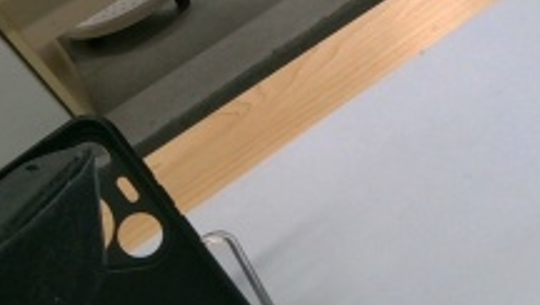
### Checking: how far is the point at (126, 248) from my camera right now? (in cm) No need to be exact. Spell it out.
thirty-three centimetres

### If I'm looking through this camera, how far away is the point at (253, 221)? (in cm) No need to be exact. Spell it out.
thirty-one centimetres

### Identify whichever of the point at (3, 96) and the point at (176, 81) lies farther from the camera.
the point at (176, 81)

